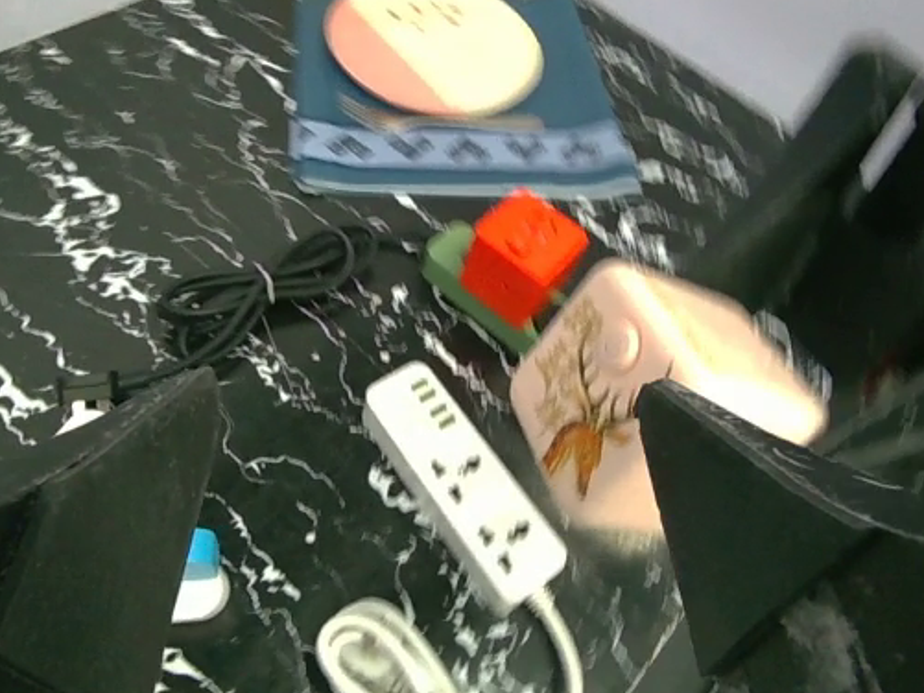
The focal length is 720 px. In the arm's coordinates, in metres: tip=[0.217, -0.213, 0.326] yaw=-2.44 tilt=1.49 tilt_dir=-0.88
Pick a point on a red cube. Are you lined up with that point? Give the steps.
Red cube: at (526, 247)
Where the gripper would land if lowered straight down: (361, 643)
Offset right in the image ~ 0.089 m
Offset up in the image ~ 0.232 m
Image right, in the arm's axes = (cos(yaw), sin(yaw)) = (cos(-2.44), sin(-2.44)) = (-0.764, -0.645)
Image up, in the arm's axes = (-sin(yaw), cos(yaw)) = (0.645, -0.764)
Move = offset right * image right + offset up * image up = 0.089 * (-0.764, -0.645) + 0.232 * (0.645, -0.764) = (0.082, -0.235) m
New position = tip + move = (0.217, -0.213) + (0.082, -0.235) = (0.299, -0.448) m
Distance to move = sqrt(0.082**2 + (-0.235)**2) = 0.249 m
Lined up (within 0.02 m)? 0.249 >= 0.02, so no
